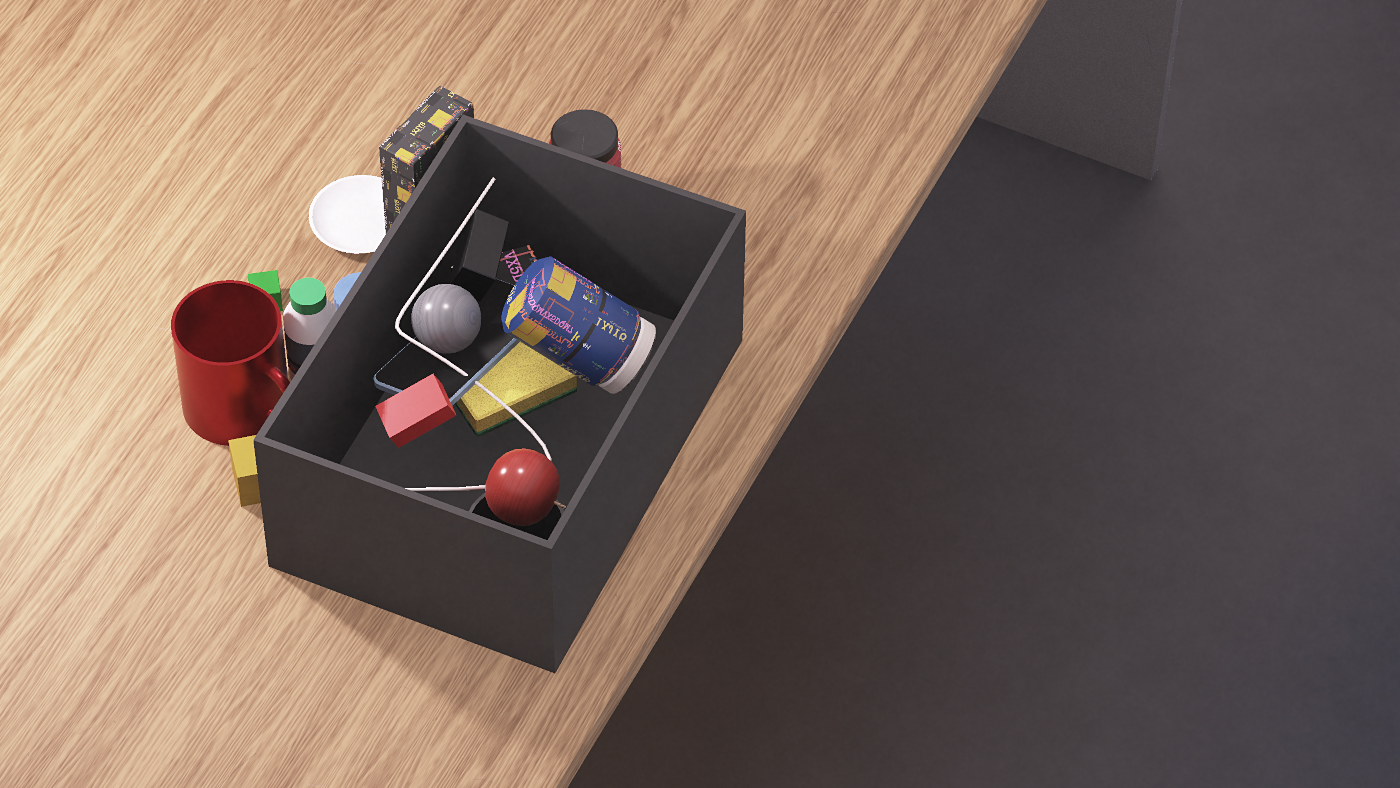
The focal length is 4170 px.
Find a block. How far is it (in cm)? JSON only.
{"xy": [415, 410], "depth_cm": 336.0}
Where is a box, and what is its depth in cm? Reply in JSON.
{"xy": [479, 253], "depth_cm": 345.6}
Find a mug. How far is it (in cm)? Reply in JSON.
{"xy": [228, 359], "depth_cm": 355.4}
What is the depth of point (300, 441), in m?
3.382
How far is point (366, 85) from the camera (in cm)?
376.2
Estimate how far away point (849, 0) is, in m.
3.833
